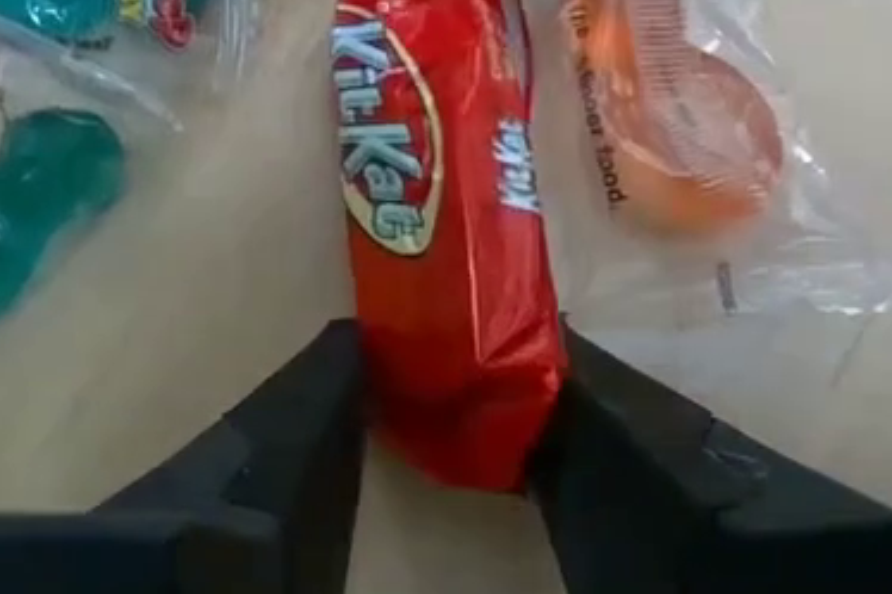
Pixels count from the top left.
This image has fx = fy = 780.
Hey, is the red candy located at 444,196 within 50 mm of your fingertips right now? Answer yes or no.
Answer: Yes.
